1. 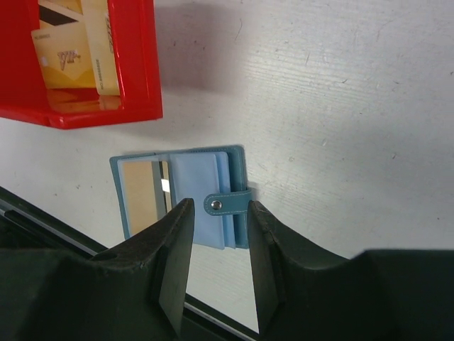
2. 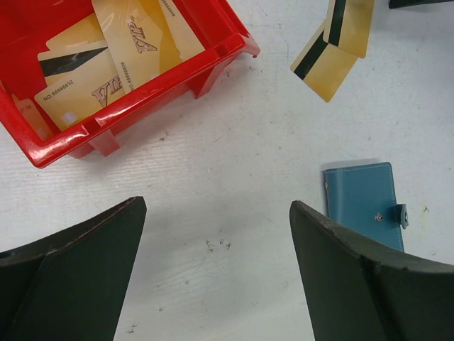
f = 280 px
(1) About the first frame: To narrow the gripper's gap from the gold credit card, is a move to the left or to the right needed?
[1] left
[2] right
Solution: [1]
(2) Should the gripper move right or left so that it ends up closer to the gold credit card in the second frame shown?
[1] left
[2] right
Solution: [2]
